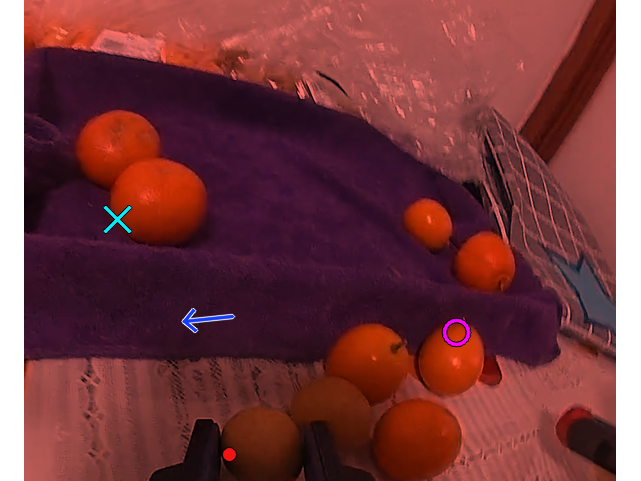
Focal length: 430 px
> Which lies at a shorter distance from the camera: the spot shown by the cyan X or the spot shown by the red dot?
the spot shown by the red dot
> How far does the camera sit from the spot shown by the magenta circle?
192 millimetres
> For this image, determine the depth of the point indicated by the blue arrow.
136 millimetres
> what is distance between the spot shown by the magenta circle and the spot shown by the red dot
127 millimetres
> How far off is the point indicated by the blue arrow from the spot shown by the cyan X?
58 millimetres
